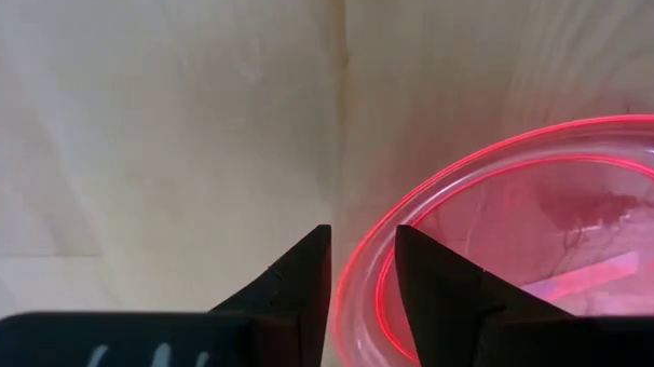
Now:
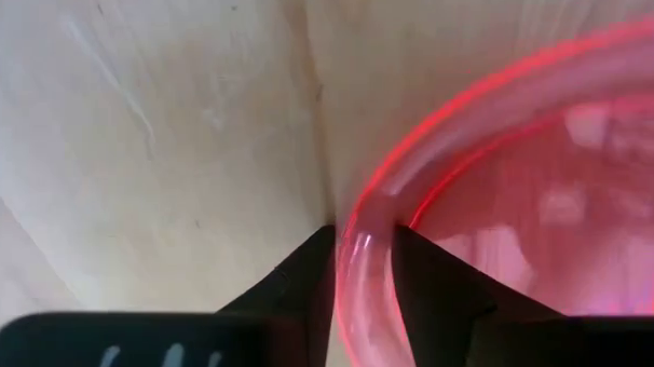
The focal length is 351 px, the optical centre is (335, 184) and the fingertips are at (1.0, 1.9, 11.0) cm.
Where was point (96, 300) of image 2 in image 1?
[119, 254]
